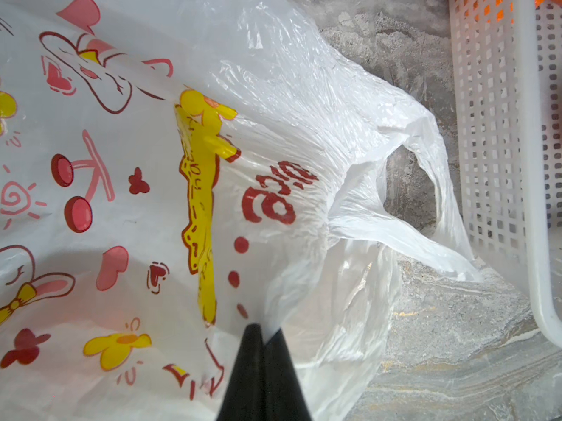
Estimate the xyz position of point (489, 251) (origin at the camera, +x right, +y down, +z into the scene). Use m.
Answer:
(0.181, 0.032, 0.263)

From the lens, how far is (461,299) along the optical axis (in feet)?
1.01

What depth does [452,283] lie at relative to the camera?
0.31 metres

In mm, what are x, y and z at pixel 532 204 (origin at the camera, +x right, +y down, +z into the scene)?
(173, -5, 206)

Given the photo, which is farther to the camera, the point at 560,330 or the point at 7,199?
the point at 560,330

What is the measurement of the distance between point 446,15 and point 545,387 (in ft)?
1.25

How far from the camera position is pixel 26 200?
0.602 ft

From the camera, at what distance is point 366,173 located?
0.817 ft

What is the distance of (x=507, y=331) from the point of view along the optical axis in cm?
32.2

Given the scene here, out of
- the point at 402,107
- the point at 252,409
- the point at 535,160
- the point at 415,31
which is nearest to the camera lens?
the point at 252,409

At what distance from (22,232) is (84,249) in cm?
3.9

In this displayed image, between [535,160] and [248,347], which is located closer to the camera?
[248,347]

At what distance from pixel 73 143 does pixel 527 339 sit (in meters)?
0.46

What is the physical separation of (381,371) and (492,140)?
0.737ft

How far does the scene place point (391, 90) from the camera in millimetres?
240

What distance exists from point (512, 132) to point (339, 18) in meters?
0.17

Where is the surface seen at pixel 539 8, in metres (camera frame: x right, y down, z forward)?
(0.262, -0.192, 0.286)

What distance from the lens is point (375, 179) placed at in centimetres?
25.3

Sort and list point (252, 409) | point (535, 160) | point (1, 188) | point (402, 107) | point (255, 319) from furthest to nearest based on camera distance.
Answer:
point (402, 107) → point (535, 160) → point (1, 188) → point (255, 319) → point (252, 409)

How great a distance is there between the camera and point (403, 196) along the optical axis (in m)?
0.29

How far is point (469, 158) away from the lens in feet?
0.89

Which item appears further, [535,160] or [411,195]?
[411,195]

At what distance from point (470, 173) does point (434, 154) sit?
4.0 cm
